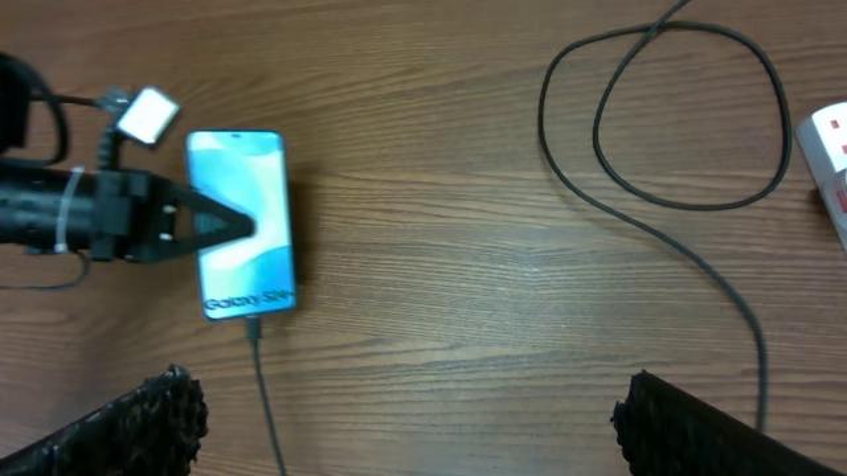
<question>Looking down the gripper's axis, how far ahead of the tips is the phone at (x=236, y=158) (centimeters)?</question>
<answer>around 27.8 cm</answer>
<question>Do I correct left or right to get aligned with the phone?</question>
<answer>left</answer>
